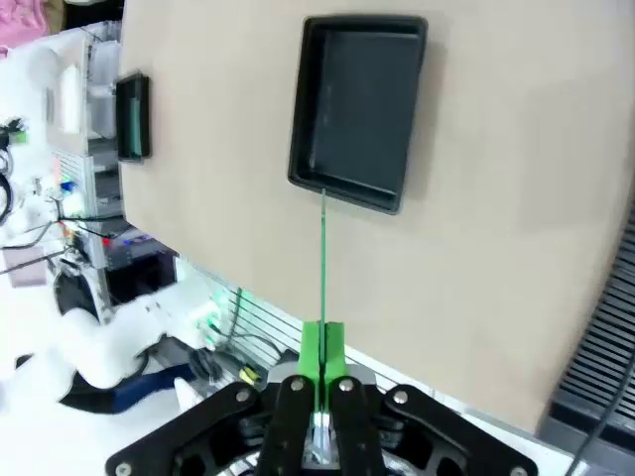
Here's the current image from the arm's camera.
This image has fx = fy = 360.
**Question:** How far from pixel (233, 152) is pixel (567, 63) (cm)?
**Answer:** It's about 43.0 cm.

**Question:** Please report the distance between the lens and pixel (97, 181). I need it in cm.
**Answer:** Roughly 199.7 cm.

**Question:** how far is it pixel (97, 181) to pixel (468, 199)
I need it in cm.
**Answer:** About 234.3 cm.

